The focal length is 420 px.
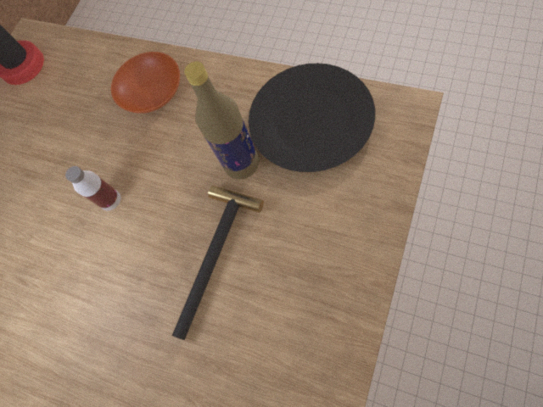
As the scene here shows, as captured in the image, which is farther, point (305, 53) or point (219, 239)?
point (305, 53)

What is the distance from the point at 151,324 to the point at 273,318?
0.232 meters

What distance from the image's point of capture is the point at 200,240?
0.841 metres

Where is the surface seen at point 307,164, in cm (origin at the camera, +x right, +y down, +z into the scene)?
(7.2, -7.7, 84.6)

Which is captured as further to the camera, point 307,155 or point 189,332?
point 307,155

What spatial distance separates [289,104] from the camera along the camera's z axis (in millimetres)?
917

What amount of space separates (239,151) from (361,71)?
104.5 cm

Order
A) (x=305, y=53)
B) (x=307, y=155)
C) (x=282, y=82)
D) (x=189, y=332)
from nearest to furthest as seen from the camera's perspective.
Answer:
1. (x=189, y=332)
2. (x=307, y=155)
3. (x=282, y=82)
4. (x=305, y=53)

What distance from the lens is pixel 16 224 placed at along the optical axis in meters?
0.924

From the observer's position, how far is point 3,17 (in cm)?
170.6

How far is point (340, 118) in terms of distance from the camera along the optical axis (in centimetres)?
88.5

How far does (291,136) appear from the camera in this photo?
0.888 metres

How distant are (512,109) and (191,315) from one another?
1335mm

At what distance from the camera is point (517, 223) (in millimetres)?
1346

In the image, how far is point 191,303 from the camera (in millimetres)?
772

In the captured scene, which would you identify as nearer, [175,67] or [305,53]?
[175,67]

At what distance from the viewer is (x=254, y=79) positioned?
96.2 cm

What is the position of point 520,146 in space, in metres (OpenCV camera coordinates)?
(0.842, -0.194, 1.436)

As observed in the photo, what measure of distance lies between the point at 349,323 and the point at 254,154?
36.3 cm

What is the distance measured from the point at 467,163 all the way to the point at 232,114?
1.044 m

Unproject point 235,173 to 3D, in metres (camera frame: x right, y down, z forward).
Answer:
(-0.072, -0.060, 0.849)

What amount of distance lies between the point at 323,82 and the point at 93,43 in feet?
1.993

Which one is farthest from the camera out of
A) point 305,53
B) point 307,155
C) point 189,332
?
point 305,53
